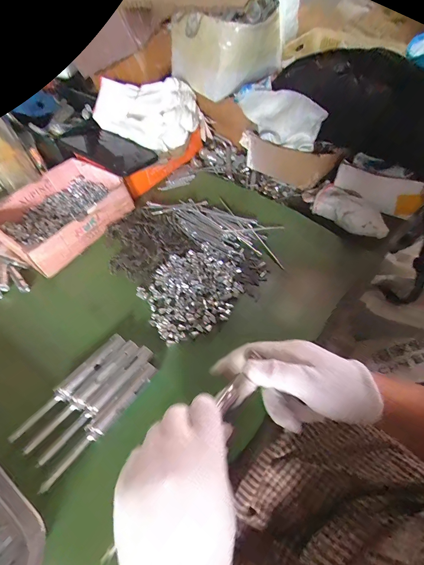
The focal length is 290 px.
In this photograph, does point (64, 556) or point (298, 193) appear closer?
point (64, 556)

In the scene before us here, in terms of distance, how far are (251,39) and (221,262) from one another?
1.013ft

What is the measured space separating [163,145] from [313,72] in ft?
0.879

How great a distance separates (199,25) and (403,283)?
0.521 meters

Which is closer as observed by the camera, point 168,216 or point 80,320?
point 80,320

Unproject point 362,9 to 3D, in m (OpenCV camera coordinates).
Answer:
(0.743, -1.353, 1.453)

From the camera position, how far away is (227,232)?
0.438 metres

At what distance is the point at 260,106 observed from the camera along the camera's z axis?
16.67 inches

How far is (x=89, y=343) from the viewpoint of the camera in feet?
1.211

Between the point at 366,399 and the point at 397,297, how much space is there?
1.332 feet

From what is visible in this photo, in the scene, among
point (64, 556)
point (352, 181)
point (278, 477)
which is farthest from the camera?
point (352, 181)

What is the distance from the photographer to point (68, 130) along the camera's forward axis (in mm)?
508

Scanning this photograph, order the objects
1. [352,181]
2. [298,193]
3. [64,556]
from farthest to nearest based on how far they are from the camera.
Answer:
[298,193] > [352,181] > [64,556]

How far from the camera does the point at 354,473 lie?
1.192ft

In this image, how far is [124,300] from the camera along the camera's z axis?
15.48 inches

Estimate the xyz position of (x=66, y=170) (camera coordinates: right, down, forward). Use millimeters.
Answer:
(-247, -190, 498)

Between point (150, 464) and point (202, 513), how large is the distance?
0.045 metres

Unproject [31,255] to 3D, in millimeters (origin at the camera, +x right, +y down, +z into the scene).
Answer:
(-234, -35, 381)

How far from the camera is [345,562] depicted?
0.925 ft

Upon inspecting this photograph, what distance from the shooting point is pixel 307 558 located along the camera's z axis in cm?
31.1

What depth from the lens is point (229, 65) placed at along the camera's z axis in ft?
1.388

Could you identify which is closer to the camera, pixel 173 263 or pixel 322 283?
pixel 173 263

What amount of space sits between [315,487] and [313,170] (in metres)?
0.440
